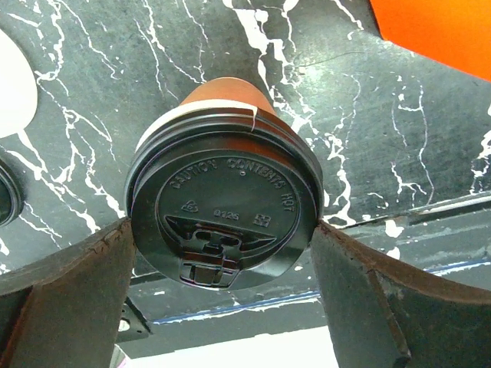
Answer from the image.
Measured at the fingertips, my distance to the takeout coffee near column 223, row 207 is 18 millimetres.
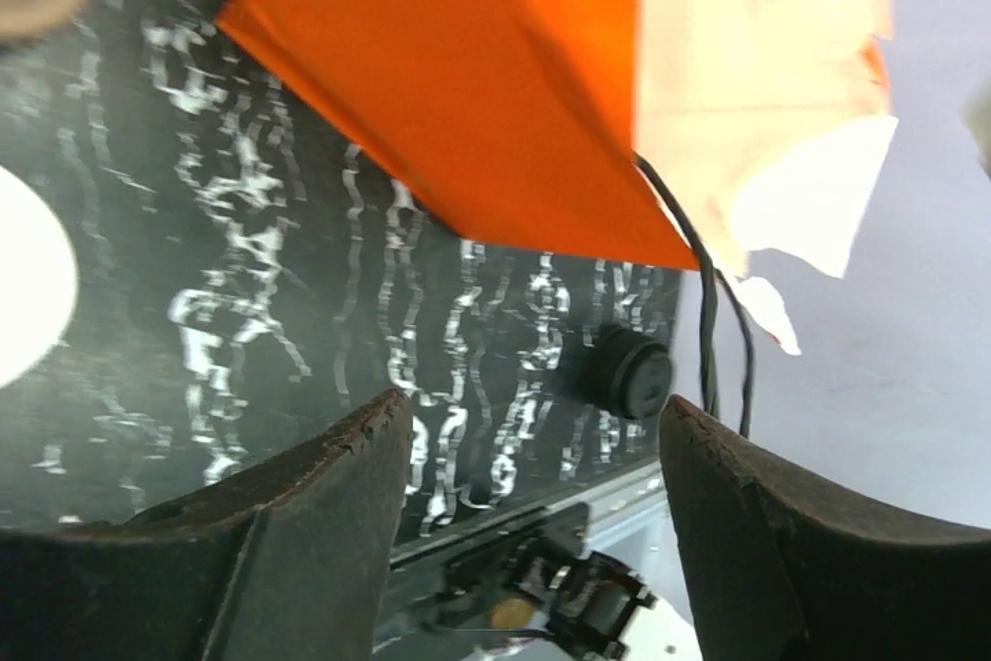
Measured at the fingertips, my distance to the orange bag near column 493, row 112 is 152 millimetres.
